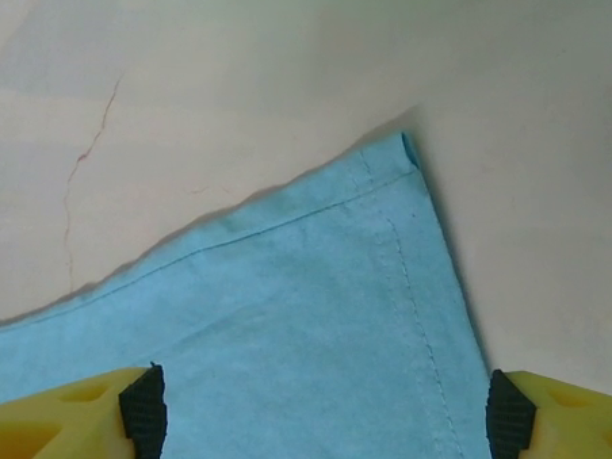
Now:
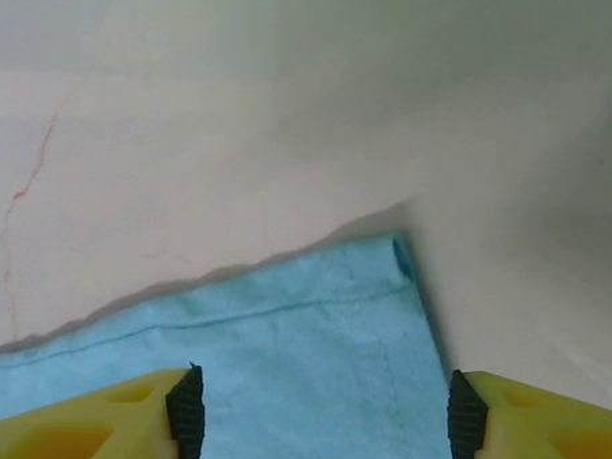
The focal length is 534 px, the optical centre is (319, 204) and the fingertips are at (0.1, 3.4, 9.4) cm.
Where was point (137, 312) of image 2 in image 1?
[184, 238]
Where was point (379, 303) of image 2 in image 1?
[391, 188]
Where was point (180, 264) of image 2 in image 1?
[223, 194]
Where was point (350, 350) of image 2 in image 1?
[368, 240]
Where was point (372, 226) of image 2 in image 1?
[385, 130]
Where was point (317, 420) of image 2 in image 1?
[340, 310]
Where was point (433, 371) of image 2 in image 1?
[437, 244]
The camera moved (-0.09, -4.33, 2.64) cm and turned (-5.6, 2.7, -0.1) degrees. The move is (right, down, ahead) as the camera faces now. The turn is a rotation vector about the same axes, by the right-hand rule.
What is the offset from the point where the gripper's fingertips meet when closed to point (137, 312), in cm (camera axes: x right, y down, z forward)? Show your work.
Match in image 1: (184, 238)
Lens distortion: small
Corrected for the turn = (184, 238) rotated by (5.6, -2.7, 0.1) degrees = (157, 186)
Disparity in y = 186 - 312 = -126 px
Pixels from centre = 186 - 204 = -18 px
Depth = (focal length * move down - pixels from centre * move ahead) / disparity = (534 * (-4.33) - (-18) * 2.64) / (-126) = (-2312.22 - (-47.52)) / (-126) = -2264.7 / (-126) = 18.0 cm
Right of the camera = (x - centre x) * depth / focal length = (137 - 319) * 18.0 / 534 = -6.1 cm
Down from the camera = (y - centre y) * depth / focal length = (312 - 204) * 18.0 / 534 = 3.6 cm
From the fingertips = (right, down, depth) - fingertips = (-6.1, 3.6, 18.0) - (0.1, 3.4, 9.4) = (-6.2, 0.2, 8.6) cm
Between the fingers? no
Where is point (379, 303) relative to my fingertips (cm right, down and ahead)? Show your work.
Match in image 1: (391, 188)
Lens distortion: small
Corrected for the turn = (391, 188) rotated by (5.6, -2.7, 0.1) degrees = (366, 136)
Disparity in y = 136 - 303 = -167 px
Pixels from centre = 136 - 204 = -68 px
Depth = (focal length * move down - pixels from centre * move ahead) / disparity = (534 * (-4.33) - (-68) * 2.64) / (-167) = (-2312.22 - (-179.52)) / (-167) = -2132.7 / (-167) = 12.8 cm
Right of the camera = (x - centre x) * depth / focal length = (379 - 319) * 12.8 / 534 = 1.4 cm
Down from the camera = (y - centre y) * depth / focal length = (303 - 204) * 12.8 / 534 = 2.4 cm
From the fingertips = (right, down, depth) - fingertips = (1.4, 2.4, 12.8) - (0.1, 3.4, 9.4) = (1.3, -1.0, 3.4) cm
Between the fingers? no
